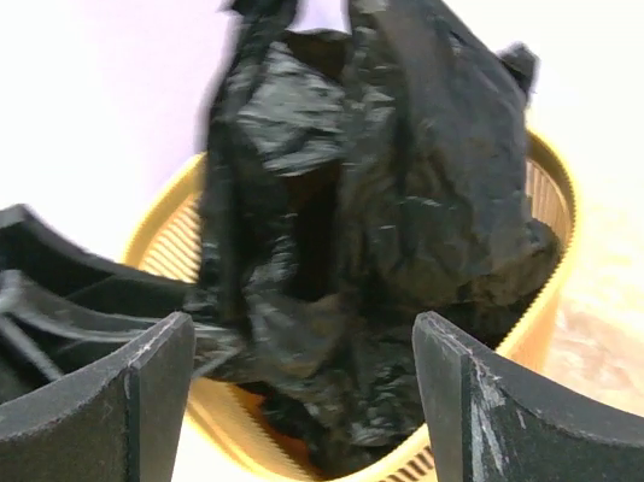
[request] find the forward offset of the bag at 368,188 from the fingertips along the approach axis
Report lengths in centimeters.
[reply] Roughly 9.8 centimeters ahead of the tips.
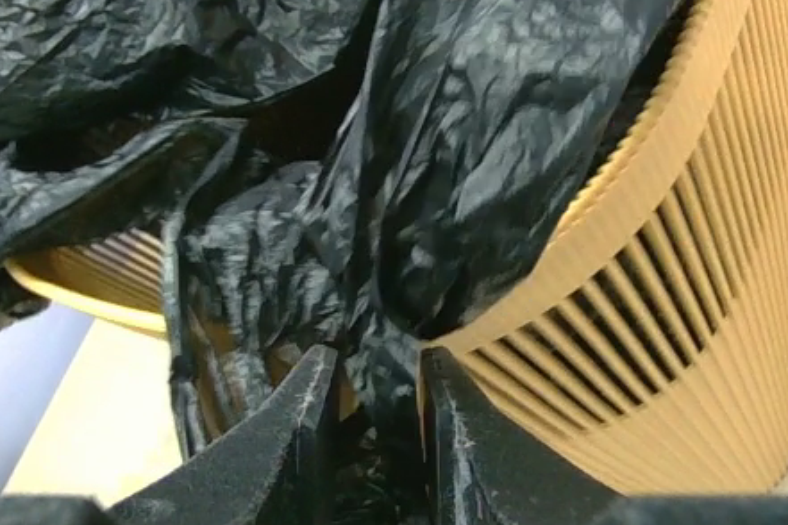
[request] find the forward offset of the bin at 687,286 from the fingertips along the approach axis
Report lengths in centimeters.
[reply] Roughly 5.5 centimeters ahead of the tips.
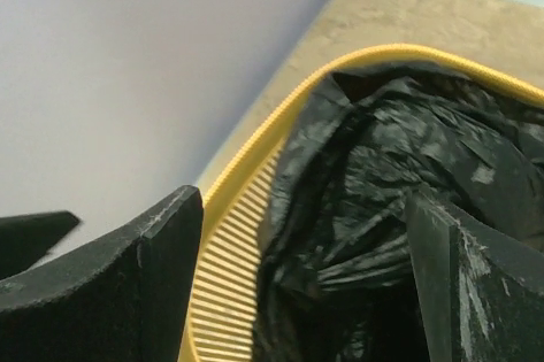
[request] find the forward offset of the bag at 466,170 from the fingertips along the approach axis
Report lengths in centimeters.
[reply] Roughly 4.9 centimeters ahead of the tips.
